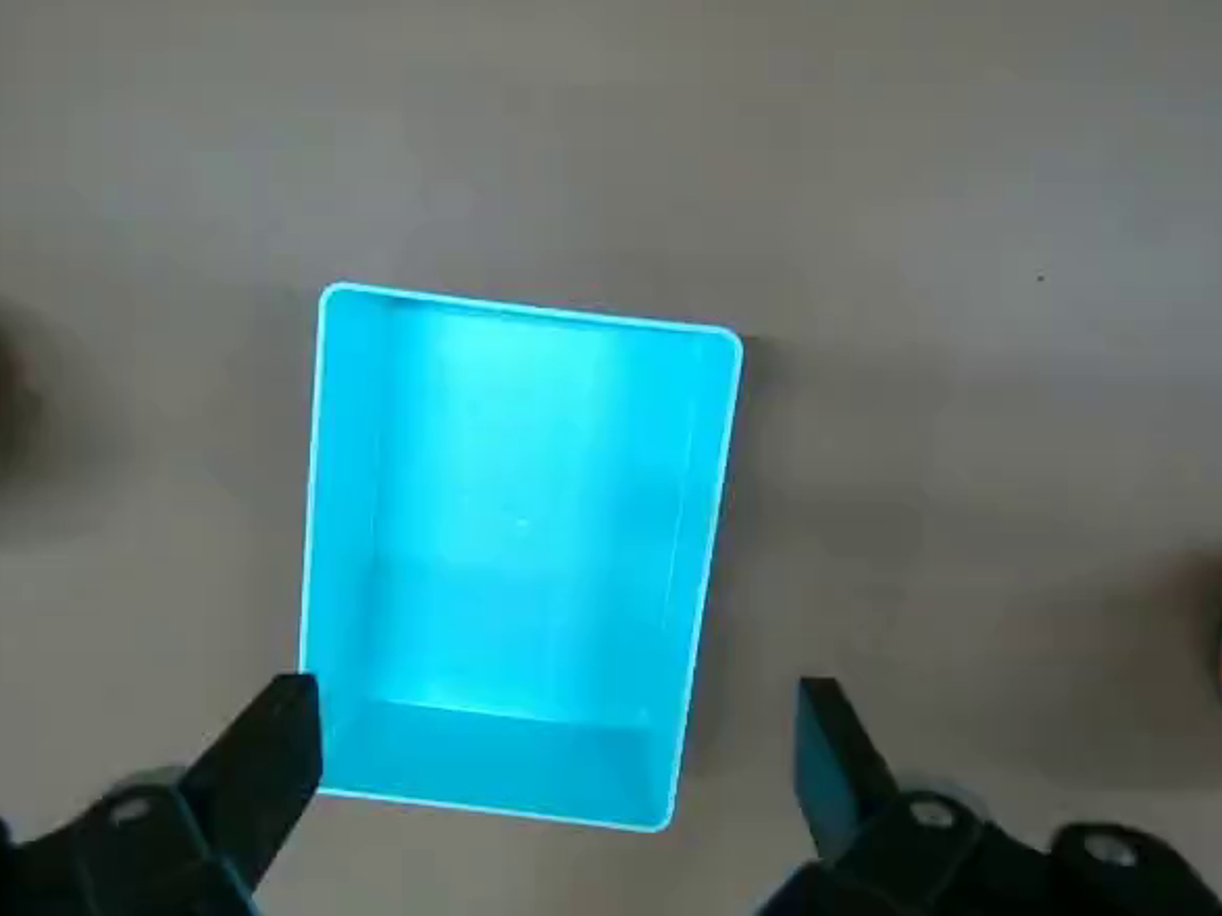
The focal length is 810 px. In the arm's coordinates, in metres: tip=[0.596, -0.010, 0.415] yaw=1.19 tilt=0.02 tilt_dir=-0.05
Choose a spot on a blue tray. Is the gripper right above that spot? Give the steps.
Blue tray: pixel (519, 540)
Spot straight below the gripper: (600, 417)
Error right in the picture ~ -0.059 m
Error up in the picture ~ -0.089 m
Picture right, in the arm's axes = (cos(yaw), sin(yaw)) = (cos(1.19), sin(1.19)) = (0.372, 0.928)
Picture up, in the arm's axes = (-sin(yaw), cos(yaw)) = (-0.928, 0.372)
Move = error right * picture right + error up * picture up = -0.059 * (0.372, 0.928) + (-0.089) * (-0.928, 0.372) = (0.061, -0.088) m
Goal = tip + move = (0.596, -0.010) + (0.061, -0.088) = (0.657, -0.098) m
Length of the move = sqrt(0.061**2 + (-0.088)**2) = 0.107 m
Lined up (within 0.02 m)? 0.107 >= 0.02, so no
